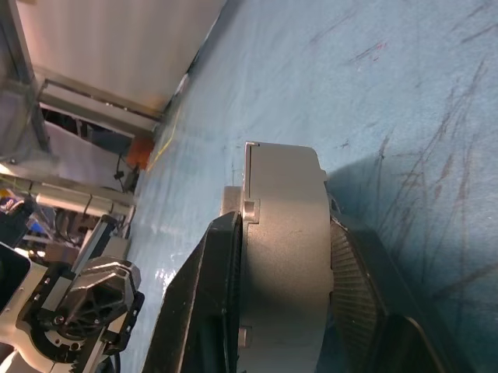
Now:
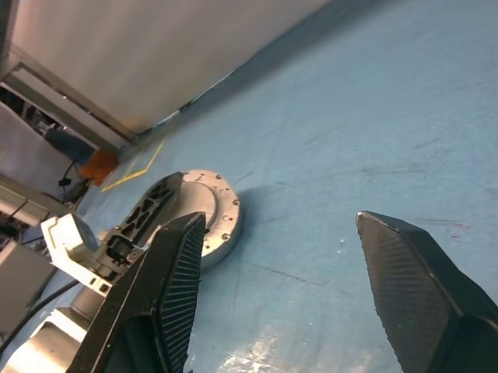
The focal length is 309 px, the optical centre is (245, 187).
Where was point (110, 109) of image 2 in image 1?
[131, 96]
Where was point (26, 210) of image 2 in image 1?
[94, 205]
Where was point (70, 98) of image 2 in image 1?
[95, 97]
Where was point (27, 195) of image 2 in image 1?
[90, 191]
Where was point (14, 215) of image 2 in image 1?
[86, 212]
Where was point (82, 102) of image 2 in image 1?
[106, 98]
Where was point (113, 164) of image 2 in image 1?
[151, 145]
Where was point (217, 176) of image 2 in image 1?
moved
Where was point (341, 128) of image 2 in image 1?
[296, 14]
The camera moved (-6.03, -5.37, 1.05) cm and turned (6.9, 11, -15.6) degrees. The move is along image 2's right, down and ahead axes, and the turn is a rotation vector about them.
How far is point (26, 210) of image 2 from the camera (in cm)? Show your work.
Match in image 1: (94, 205)
Lens distortion: small
Corrected for the turn = (94, 205) rotated by (-6.9, -11, 15.6) degrees = (7, 191)
Parallax in x = 7 - 26 = -19 px
Pixels from centre = 7 - 245 = -238 px
Depth = (focal length * move right - pixels from centre * move ahead) / parallax = (309 * (-6.03) - (-238) * 1.05) / (-19) = (-1863.27 - (-249.9)) / (-19) = -1613.37 / (-19) = 84.9 cm
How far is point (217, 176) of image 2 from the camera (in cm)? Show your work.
Match in image 1: it moved, so can't triangulate
Depth by eye: about 30.1 cm
